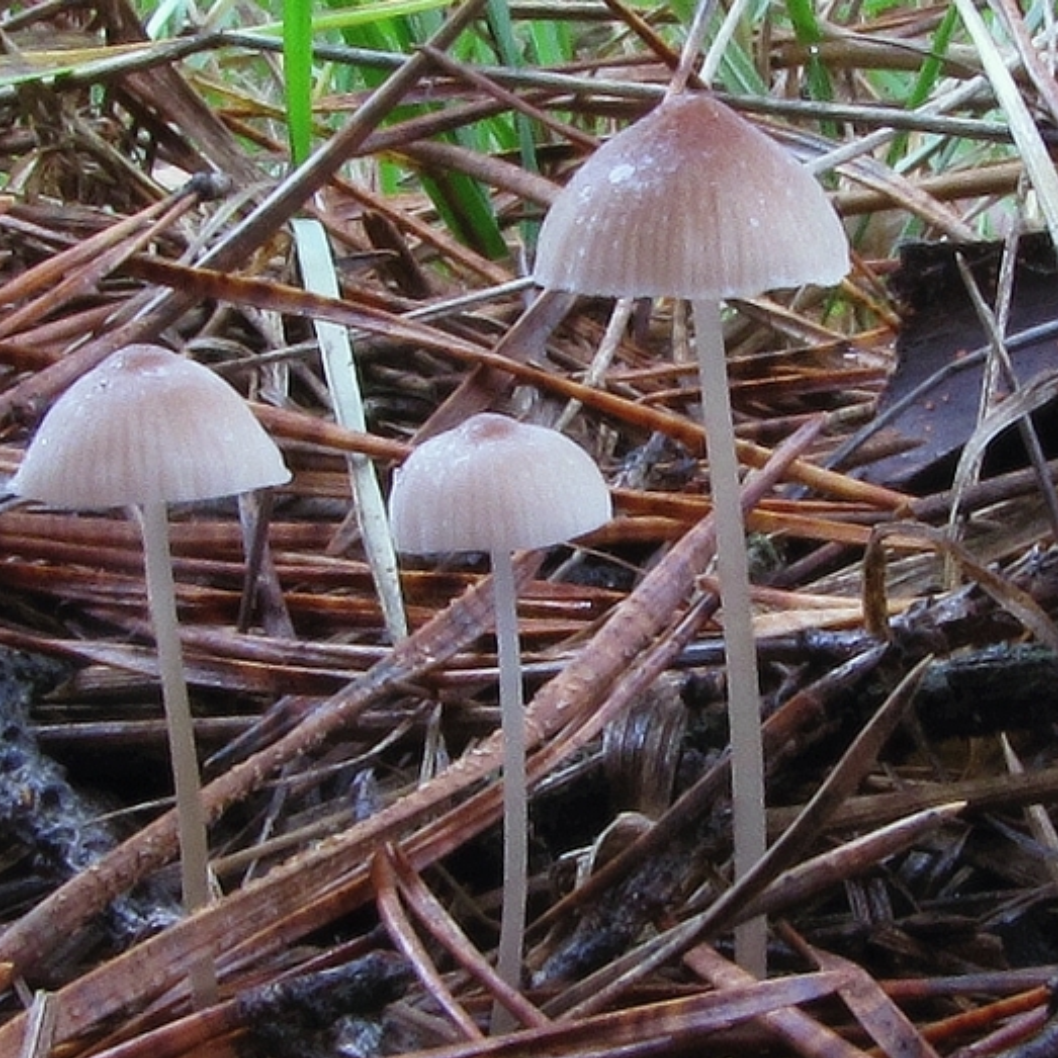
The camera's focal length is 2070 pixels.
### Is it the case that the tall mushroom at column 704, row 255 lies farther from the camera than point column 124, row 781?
no

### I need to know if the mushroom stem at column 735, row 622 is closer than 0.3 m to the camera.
yes

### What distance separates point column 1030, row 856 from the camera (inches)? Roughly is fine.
5 in

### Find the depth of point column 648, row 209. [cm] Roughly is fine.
11 cm

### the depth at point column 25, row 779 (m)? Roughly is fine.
0.13 m

